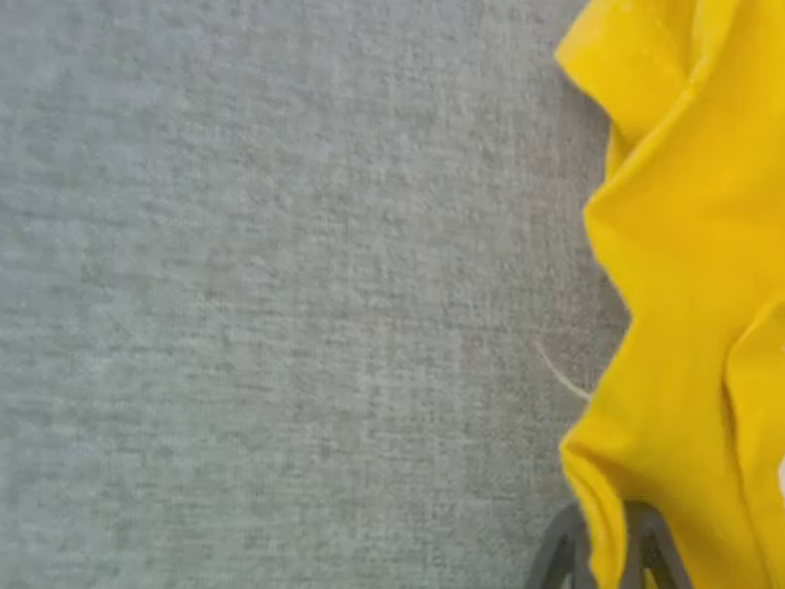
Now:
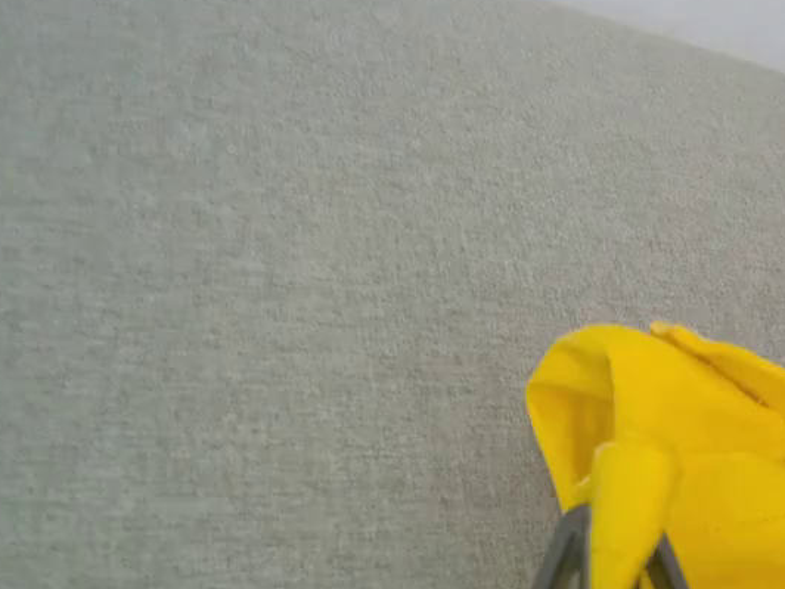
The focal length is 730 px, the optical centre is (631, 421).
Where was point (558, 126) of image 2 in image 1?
out of view
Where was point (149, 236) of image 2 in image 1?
out of view
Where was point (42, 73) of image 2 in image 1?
out of view
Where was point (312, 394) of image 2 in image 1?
out of view
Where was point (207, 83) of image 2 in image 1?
out of view
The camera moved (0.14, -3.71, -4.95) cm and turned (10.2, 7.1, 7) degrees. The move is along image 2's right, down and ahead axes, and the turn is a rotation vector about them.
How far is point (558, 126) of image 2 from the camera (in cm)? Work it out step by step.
In image 1: out of view, so can't triangulate
Depth ≈ 27.6 cm
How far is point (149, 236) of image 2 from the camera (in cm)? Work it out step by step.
In image 1: out of view, so can't triangulate
Depth ≈ 17.9 cm
